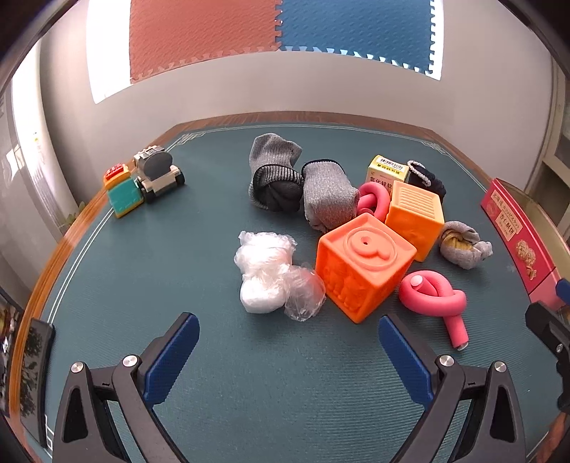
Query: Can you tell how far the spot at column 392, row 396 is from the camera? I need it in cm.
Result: 11.5
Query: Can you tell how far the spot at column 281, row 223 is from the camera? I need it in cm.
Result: 23.6
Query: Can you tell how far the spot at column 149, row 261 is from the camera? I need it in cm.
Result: 20.1
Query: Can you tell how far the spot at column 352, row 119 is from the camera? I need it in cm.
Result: 57.7
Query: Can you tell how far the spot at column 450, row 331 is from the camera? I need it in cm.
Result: 13.5
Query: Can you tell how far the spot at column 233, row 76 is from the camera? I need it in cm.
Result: 54.2
